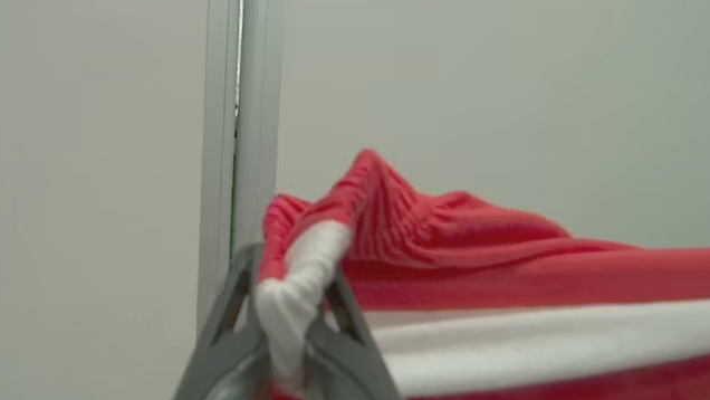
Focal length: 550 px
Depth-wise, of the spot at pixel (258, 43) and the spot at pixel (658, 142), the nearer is the spot at pixel (258, 43).
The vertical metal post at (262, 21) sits 47cm from the camera.
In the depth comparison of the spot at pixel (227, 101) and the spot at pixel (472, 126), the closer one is the spot at pixel (227, 101).
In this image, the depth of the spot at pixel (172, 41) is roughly 43cm.
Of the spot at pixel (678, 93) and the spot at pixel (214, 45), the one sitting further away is the spot at pixel (678, 93).
